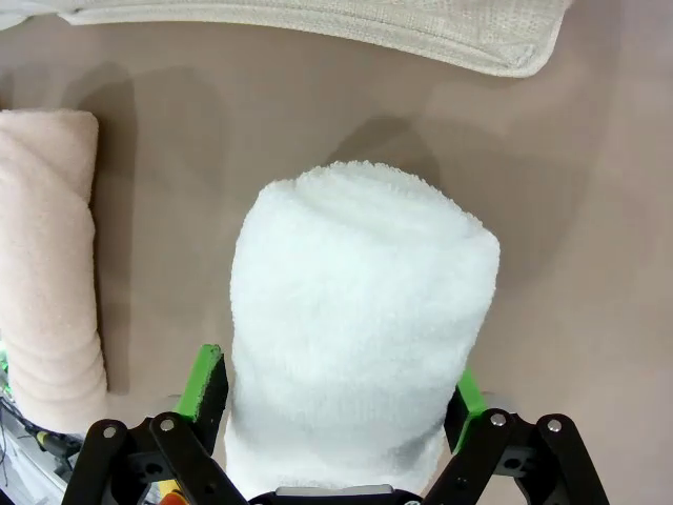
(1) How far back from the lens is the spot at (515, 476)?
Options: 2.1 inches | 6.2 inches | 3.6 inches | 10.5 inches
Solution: 3.6 inches
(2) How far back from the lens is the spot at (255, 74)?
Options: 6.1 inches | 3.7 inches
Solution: 6.1 inches
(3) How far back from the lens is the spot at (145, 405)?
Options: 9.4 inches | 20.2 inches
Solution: 9.4 inches
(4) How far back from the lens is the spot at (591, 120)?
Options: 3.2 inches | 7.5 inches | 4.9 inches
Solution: 4.9 inches
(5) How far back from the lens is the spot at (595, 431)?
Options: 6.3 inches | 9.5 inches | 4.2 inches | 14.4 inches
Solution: 6.3 inches
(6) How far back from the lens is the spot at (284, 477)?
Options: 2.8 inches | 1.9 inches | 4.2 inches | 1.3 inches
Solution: 4.2 inches
